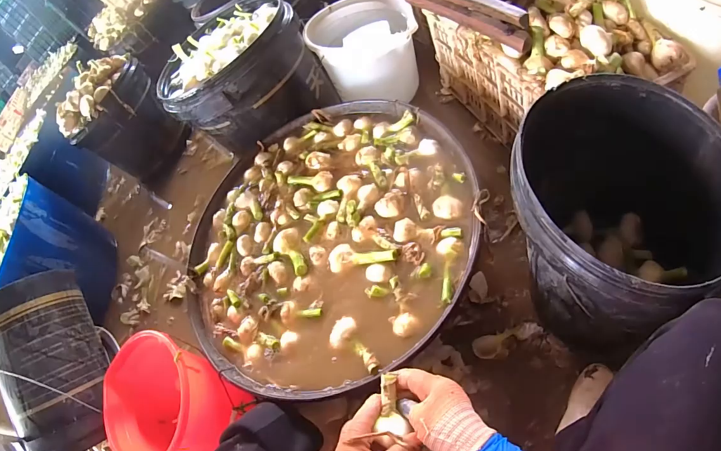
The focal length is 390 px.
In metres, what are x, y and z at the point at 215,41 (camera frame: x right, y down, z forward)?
(-0.352, -0.465, 0.846)

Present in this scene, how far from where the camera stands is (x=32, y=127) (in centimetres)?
126.1

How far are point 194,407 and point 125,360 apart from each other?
7.82 inches

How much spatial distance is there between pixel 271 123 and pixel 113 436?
0.766 m

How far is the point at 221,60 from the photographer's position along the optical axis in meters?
0.781

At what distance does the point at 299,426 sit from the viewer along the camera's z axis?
57.2cm

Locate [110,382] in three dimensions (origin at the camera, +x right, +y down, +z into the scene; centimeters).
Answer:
(-52.6, 29.5, 64.5)

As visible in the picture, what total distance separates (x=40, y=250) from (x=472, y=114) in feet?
4.373

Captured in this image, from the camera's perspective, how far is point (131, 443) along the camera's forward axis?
605 millimetres

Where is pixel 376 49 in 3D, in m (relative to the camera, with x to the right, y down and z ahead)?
(0.034, -0.429, 0.885)

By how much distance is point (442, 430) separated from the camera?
33.8cm

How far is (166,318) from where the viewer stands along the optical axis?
1004mm

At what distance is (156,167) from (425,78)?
98.0 centimetres

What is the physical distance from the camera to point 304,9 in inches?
42.14

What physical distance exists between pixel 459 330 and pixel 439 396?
1.119 ft

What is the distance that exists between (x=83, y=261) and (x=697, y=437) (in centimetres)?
156.9

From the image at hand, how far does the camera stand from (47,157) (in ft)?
5.529

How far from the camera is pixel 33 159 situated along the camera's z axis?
1.597m
